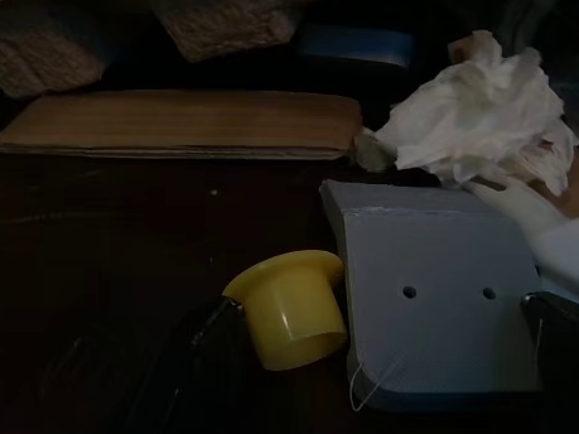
> How far are the grey plate near (433, 297) and the point at (476, 177) from each other?
[A] 9 cm [B] 6 cm
[B]
> Assess if the grey plate near (433, 297) is at a larger distance from the camera than the crumpled tissue near (478, 120).
[A] No [B] Yes
[A]
> How far is the yellow cap near (289, 309) from me, looking through this camera?
[A] 6 cm [B] 3 cm [C] 2 cm [D] 11 cm
[D]
> Please report the distance between the lens and the point at (555, 263).
[A] 12 cm [B] 19 cm [C] 8 cm [D] 5 cm
[A]
> Which object has the greater depth, the point at (353, 395) or the point at (20, 105)?
[A] the point at (20, 105) [B] the point at (353, 395)
[A]
> The point at (442, 181): less than 40 cm from camera?
[A] Yes [B] No
[A]
